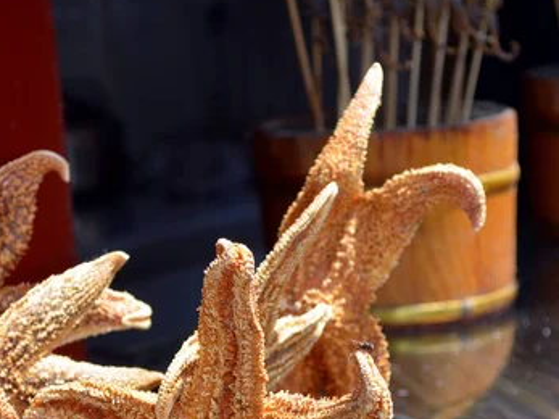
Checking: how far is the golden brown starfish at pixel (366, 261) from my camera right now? 80 cm.
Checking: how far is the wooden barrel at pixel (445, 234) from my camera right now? 115 cm.
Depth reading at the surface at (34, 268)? 94 cm.
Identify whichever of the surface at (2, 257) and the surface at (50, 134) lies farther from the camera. The surface at (50, 134).
